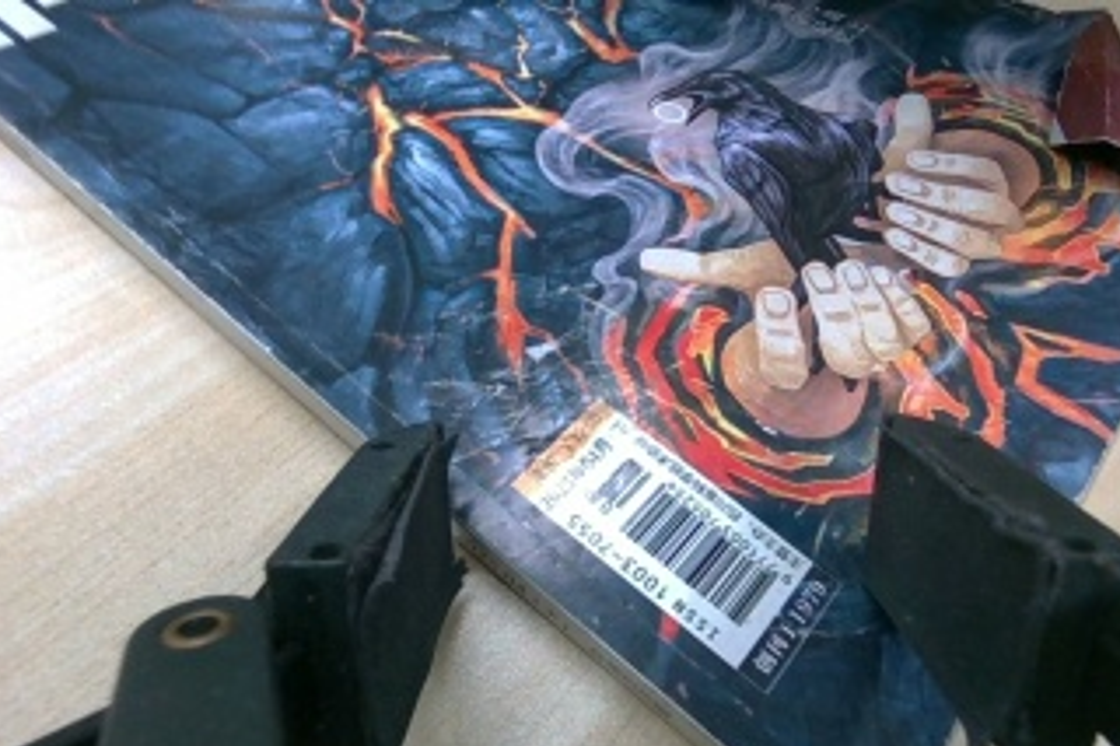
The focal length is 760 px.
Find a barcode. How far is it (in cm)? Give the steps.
Pixel: (670, 534)
Endpoints: (642, 507), (756, 599)
Span in pixels = √((756 − 642)² + (599 − 507)²) = 146 px
Real span ≈ 1.8 cm
Distance from the camera = focal length × real span ÷ span in pixels = 760 × 1.8 ÷ 146 = 9.4 cm
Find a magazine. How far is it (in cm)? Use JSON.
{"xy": [642, 236], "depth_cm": 13.0}
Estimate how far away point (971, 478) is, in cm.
7.7
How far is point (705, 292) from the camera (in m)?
0.12
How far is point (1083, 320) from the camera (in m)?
0.13
